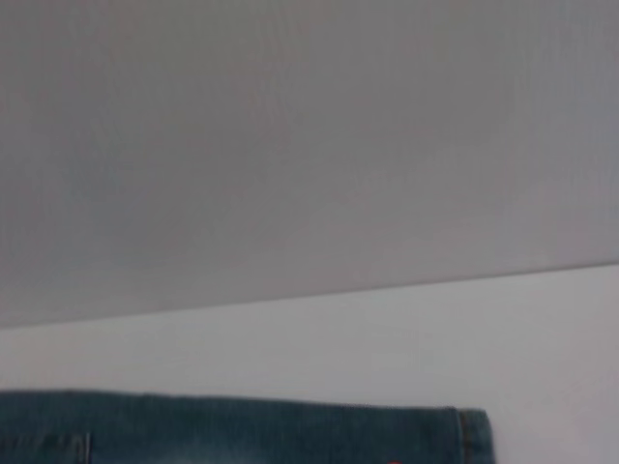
the camera and the surface at (x=596, y=132) more than 200 mm apart? Return JSON.
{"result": true}
How far away from the viewer does the surface at (x=10, y=372) sit (millimeters)? Return JSON.
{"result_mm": 481}
Which object, the surface at (x=443, y=29) or the surface at (x=188, y=314), has more distance to the camera? Return JSON.
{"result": "surface at (x=188, y=314)"}
What's the camera depth reading for the surface at (x=236, y=351) (millimeters)? Return JSON.
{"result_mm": 440}
Report the depth value at the surface at (x=530, y=294). I need it in millimeters. Return JSON.
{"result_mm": 416}
